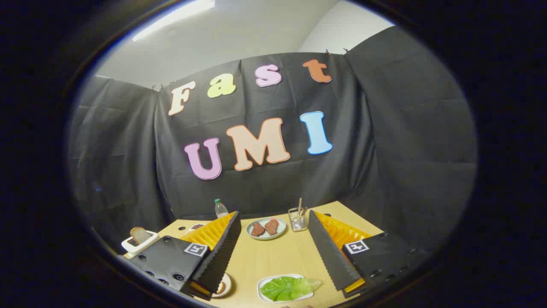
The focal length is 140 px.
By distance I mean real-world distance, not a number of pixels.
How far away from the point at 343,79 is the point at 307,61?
1.153ft

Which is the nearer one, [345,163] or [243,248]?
[243,248]

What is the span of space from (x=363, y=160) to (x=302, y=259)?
81.6 centimetres

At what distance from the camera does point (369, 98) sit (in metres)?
0.761

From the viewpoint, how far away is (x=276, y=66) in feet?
2.915

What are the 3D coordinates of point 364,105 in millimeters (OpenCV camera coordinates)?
(638, -452, 810)

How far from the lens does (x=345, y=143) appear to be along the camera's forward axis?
85.4cm

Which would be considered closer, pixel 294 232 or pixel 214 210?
pixel 294 232

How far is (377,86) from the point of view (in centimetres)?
64.4

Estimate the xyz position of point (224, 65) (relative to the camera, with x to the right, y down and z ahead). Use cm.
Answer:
(-46.4, -95.4, 89.4)

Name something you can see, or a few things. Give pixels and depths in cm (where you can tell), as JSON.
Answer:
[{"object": "white tray", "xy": [263, 283]}, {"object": "green cap", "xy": [217, 201], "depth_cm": 62.4}, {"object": "pale plate", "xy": [266, 235], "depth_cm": 59.1}, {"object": "white toaster", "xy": [139, 244]}, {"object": "leafy greens", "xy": [287, 287]}, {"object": "small plate", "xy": [228, 285]}]

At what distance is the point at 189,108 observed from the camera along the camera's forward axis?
0.891 metres

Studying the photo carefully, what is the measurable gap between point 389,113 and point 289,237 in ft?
3.362

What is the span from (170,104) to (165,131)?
0.297 m

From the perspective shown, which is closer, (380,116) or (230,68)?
(380,116)

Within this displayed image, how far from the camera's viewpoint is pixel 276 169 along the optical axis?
3.006 feet

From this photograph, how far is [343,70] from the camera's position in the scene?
2.653 ft

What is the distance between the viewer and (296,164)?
0.919 m
